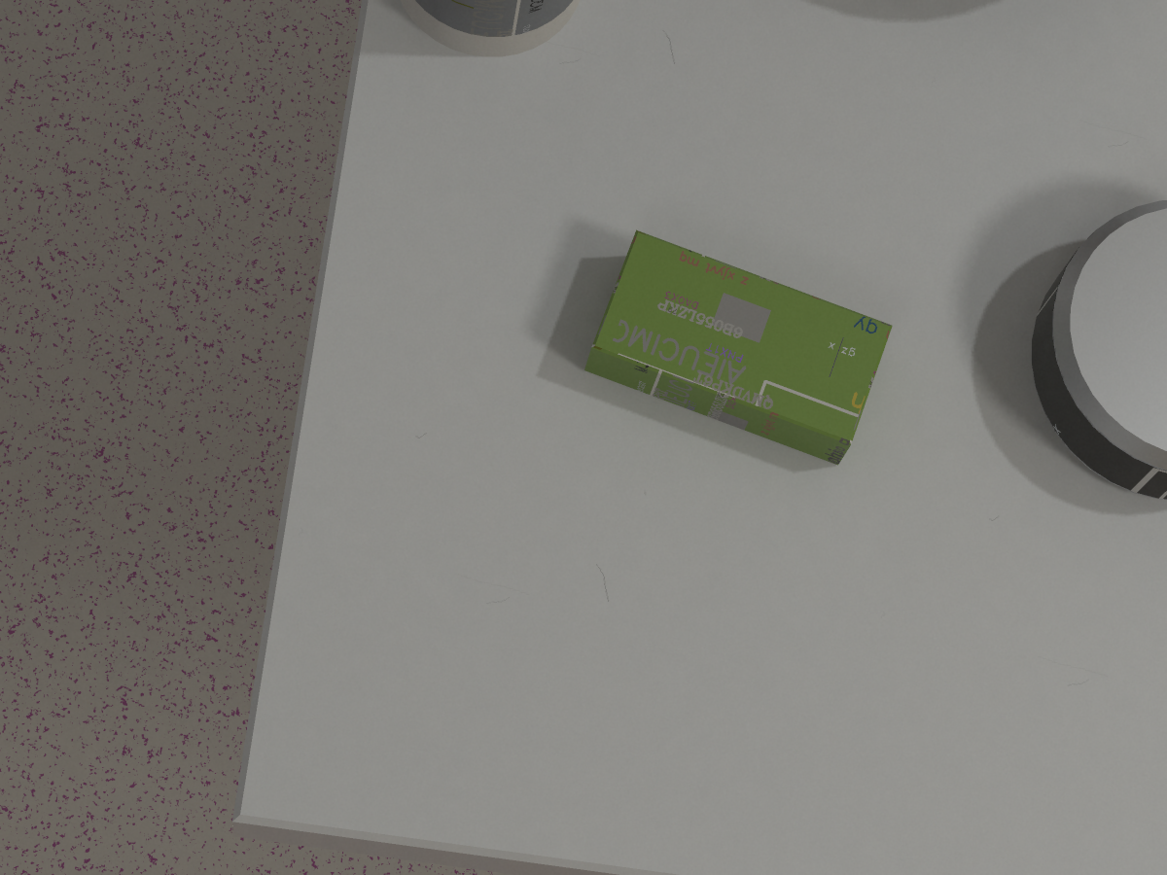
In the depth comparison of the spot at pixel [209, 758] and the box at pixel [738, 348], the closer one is the box at pixel [738, 348].
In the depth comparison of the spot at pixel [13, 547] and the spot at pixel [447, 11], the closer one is the spot at pixel [447, 11].
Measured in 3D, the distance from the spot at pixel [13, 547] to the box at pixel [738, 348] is 100.1 cm.
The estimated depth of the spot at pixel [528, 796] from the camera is 84.6 cm.
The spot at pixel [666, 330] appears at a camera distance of 86.5 cm.
